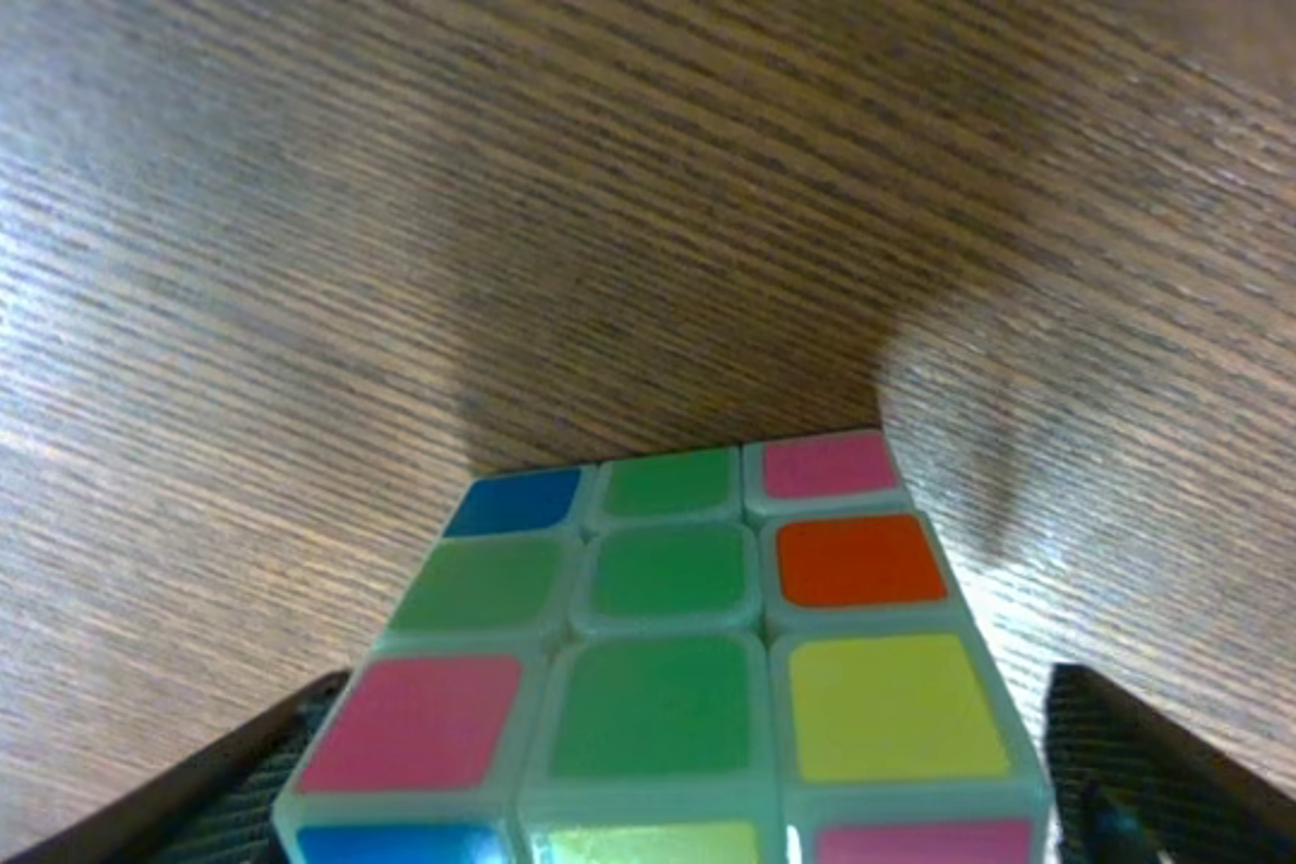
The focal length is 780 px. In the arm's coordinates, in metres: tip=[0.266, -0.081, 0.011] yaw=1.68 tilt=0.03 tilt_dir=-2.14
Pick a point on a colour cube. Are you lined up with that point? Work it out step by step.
Colour cube: at (673, 586)
Going straight down, the gripper lands at: (687, 603)
Offset right in the picture ≈ -0.001 m
Offset up in the picture ≈ 0.025 m
Picture right, in the arm's axes = (cos(yaw), sin(yaw)) = (cos(1.68), sin(1.68)) = (-0.109, 0.994)
Picture up, in the arm's axes = (-sin(yaw), cos(yaw)) = (-0.994, -0.109)
Move = offset right × picture right + offset up × picture up = -0.001 × (-0.109, 0.994) + 0.025 × (-0.994, -0.109) = (-0.025, -0.004) m
New position = tip + move = (0.266, -0.081) + (-0.025, -0.004) = (0.241, -0.085) m
Length of the move = √((-0.025)² + (-0.004)²) = 0.025 m
Lined up (within 0.02 m)? 0.025 ≥ 0.02, so no
